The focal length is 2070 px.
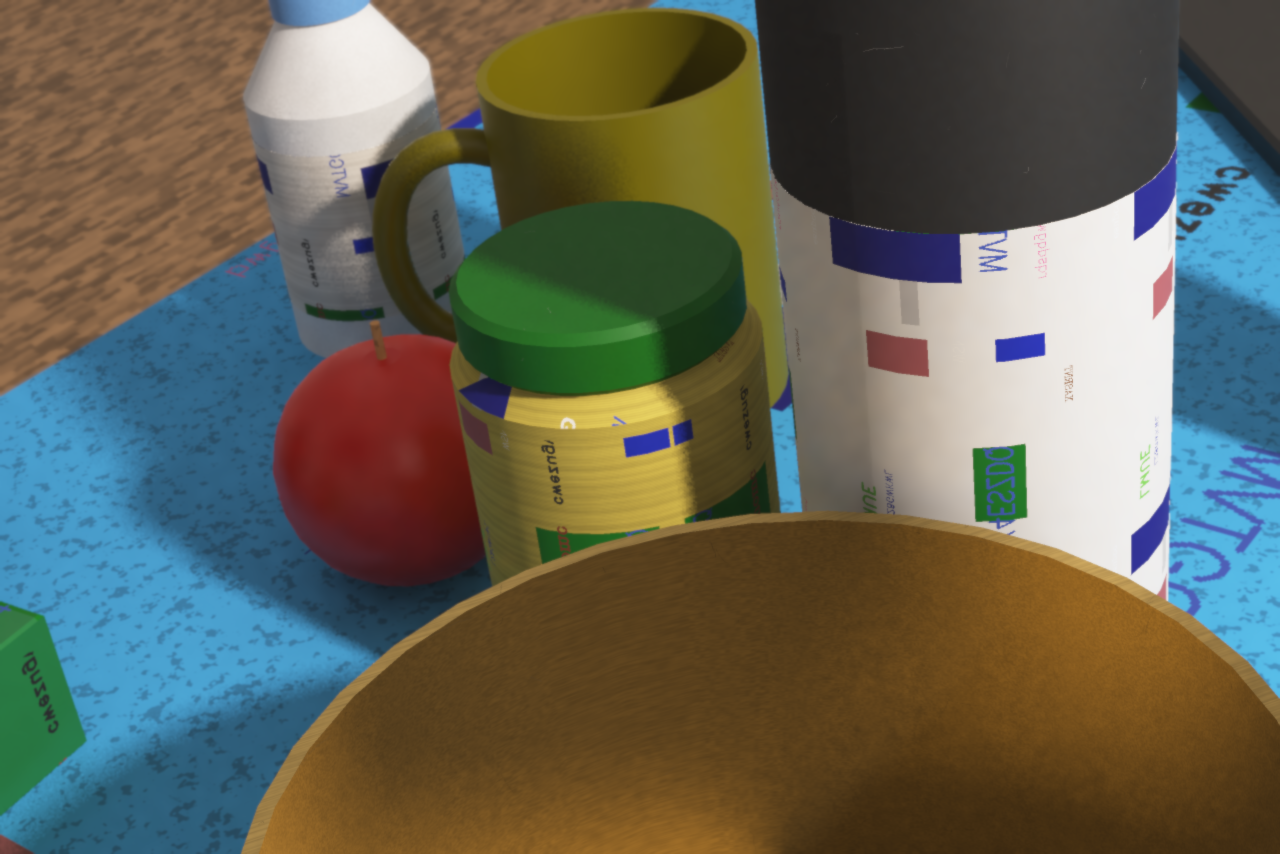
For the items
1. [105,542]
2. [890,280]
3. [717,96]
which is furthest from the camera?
[105,542]

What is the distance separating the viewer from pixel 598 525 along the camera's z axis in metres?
0.441

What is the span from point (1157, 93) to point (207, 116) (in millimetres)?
2390

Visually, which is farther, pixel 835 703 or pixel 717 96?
pixel 717 96

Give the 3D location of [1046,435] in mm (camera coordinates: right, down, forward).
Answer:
(75, 2, 383)

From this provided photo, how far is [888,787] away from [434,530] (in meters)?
0.150

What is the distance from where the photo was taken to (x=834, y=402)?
0.396 m

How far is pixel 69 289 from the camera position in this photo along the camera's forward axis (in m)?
2.264

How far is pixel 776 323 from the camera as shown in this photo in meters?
0.598

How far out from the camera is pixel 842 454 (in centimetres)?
40.1

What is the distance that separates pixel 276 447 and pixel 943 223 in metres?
0.230

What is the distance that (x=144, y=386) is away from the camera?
2.163ft

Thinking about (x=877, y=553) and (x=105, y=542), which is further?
(x=105, y=542)

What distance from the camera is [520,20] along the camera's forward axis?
2.795m

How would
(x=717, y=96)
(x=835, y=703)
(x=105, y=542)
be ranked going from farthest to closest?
(x=105, y=542) → (x=717, y=96) → (x=835, y=703)

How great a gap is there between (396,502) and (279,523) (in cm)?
8.2

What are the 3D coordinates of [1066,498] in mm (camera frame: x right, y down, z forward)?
(81, 14, 391)

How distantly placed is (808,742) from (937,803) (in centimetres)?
2.9

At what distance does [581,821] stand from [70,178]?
7.380 ft

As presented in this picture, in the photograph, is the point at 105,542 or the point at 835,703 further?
the point at 105,542

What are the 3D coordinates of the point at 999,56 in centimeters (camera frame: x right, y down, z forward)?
(5.9, -6.1, 34.2)

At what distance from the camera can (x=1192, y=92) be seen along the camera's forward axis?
752mm

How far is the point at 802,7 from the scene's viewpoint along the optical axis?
355 millimetres
